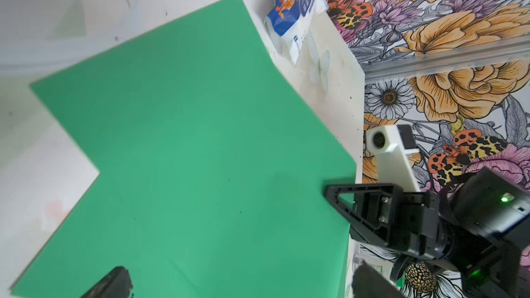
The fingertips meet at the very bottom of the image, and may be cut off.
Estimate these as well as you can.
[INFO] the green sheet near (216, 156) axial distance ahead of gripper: 14.0 cm
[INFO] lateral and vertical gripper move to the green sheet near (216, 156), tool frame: left by 2.9 cm, then down by 2.2 cm
